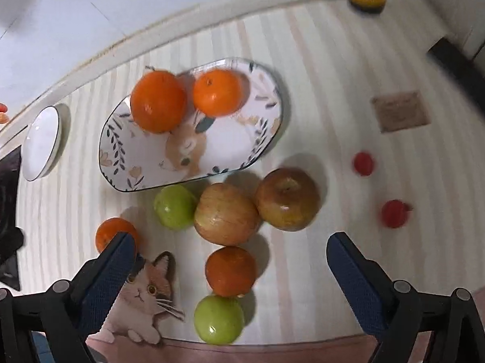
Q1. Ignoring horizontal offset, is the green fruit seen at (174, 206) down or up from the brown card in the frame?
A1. Down

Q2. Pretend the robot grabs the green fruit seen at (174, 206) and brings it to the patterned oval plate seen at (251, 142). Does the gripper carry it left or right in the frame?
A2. Right

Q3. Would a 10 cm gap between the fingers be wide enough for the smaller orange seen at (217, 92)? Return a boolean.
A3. True

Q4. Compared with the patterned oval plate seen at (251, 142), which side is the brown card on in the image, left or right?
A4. Right

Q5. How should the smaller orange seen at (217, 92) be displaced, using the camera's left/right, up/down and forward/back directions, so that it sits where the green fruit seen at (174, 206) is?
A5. Left 4.4 cm, then down 12.7 cm, then back 1.6 cm

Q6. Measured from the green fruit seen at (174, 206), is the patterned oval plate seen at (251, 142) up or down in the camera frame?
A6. Up

